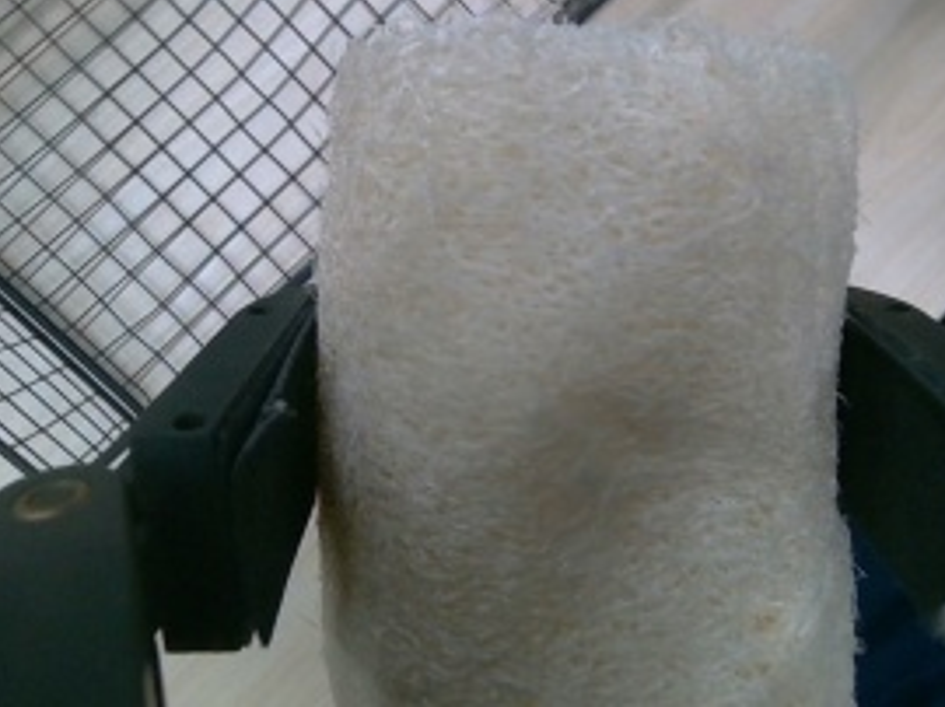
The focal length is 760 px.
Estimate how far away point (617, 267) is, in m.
0.067
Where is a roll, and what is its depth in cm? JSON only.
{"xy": [586, 376], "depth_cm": 6.9}
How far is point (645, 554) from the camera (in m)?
0.071
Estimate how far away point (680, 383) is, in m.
0.070
